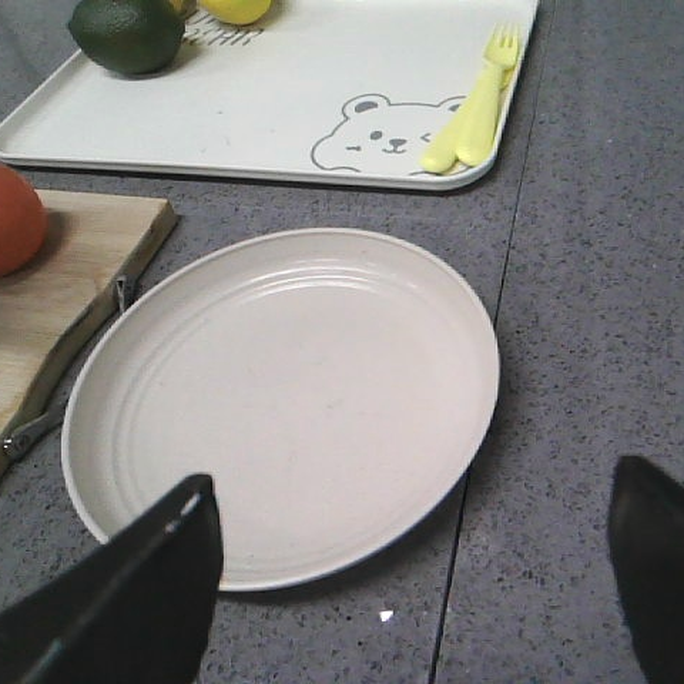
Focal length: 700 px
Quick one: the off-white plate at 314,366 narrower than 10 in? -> yep
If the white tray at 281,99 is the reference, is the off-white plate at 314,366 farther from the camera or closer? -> closer
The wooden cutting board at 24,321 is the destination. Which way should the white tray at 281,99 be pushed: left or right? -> left
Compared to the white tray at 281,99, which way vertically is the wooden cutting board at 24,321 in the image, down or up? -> down
